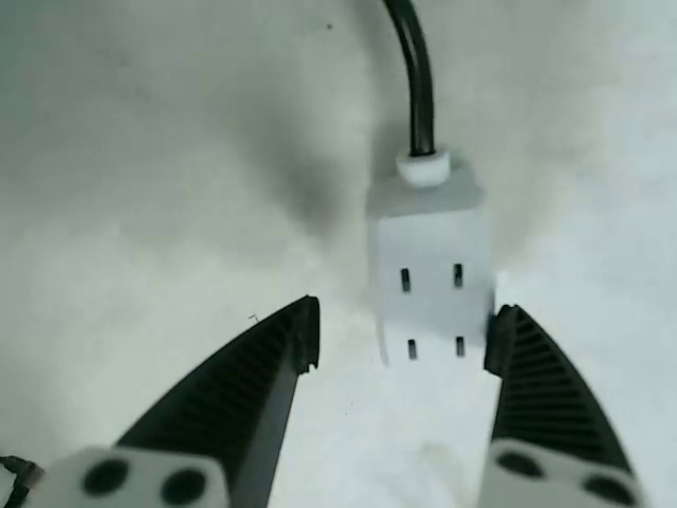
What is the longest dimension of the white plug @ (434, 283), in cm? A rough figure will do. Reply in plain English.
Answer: Based on the photo, the length of the white plug @ (434, 283) is estimated at 5 centimeters.
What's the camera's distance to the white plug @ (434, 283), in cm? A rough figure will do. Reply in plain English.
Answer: The white plug @ (434, 283) sits 12 centimeters from the camera.
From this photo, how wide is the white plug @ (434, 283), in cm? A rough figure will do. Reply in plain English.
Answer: A gripper closing on the white plug @ (434, 283) needs an opening of about 3 centimeters.
